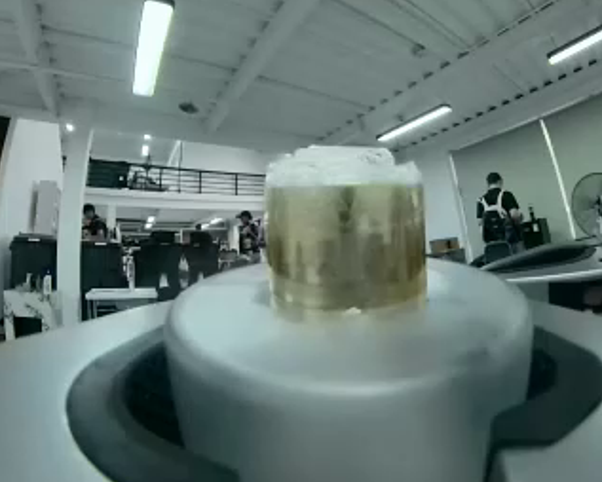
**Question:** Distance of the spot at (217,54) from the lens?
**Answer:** 2440 mm

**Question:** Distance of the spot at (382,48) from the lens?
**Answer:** 2432 mm

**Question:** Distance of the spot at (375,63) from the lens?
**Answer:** 2717 mm

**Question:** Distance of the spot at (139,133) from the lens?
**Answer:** 3556 mm

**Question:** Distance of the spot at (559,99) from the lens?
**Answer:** 3156 mm

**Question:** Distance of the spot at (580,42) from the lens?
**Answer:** 1645 mm

